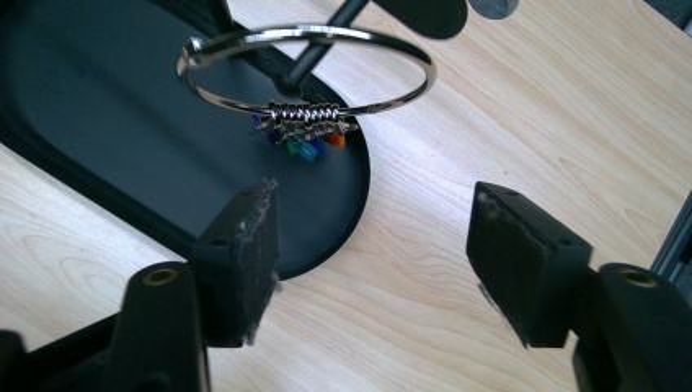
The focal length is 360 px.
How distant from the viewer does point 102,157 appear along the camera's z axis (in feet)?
0.845

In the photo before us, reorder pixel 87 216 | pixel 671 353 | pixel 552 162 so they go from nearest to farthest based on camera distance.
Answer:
pixel 671 353 < pixel 87 216 < pixel 552 162

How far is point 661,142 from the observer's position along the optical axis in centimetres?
31.9

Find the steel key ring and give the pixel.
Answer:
(306,69)

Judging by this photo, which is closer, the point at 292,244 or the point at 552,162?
the point at 292,244

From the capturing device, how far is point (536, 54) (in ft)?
1.015

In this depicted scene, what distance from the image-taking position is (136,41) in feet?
0.872

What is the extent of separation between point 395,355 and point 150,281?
0.816 ft

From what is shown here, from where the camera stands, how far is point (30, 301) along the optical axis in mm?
248

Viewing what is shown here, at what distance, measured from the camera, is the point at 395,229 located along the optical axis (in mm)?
284

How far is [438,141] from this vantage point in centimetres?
29.3

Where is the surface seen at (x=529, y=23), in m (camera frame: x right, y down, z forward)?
(0.162, -0.152, 0.311)

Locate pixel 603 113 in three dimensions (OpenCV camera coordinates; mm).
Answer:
(230, -73, 314)

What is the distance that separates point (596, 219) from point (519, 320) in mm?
292

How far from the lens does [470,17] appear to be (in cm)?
30.4

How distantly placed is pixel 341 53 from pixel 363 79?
0.027 metres

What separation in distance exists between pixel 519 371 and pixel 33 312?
37.0 cm
